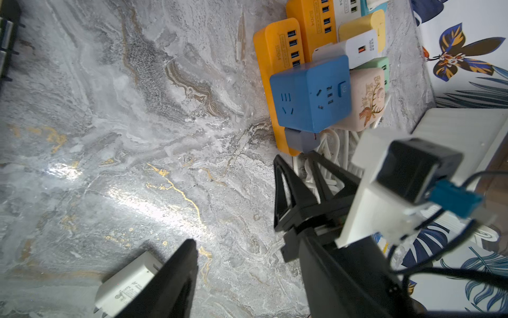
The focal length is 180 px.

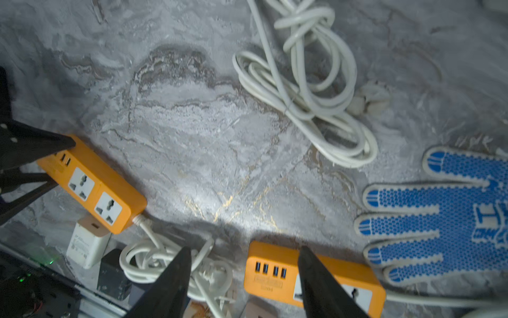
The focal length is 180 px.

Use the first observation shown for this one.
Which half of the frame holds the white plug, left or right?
right

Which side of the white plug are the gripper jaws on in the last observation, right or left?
right

